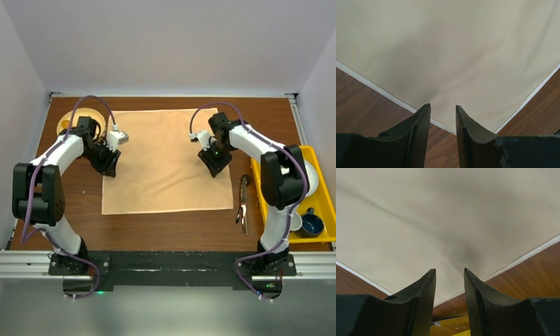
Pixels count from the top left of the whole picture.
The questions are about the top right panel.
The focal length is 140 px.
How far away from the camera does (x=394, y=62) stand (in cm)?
16.5

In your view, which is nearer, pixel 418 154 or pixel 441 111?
pixel 418 154

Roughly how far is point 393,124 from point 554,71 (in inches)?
10.82

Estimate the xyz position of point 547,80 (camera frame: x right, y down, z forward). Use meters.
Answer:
(0.169, -0.007, 0.235)

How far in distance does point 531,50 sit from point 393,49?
19.7 cm

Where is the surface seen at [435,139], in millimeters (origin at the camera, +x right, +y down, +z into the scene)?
(-23, 89, 222)

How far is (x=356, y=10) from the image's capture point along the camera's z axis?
0.453ft

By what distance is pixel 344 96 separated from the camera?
16.4 centimetres

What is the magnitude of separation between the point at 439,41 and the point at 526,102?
0.188 meters

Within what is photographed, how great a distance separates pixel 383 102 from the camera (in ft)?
0.588

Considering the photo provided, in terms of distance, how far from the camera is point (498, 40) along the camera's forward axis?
187 mm

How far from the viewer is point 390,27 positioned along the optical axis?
0.494 ft

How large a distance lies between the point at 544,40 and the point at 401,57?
0.210m

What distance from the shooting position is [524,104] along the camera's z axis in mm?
242

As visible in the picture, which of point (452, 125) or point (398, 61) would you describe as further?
point (452, 125)

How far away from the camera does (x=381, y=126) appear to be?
0.190 m

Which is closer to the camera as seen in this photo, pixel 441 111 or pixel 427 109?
pixel 427 109
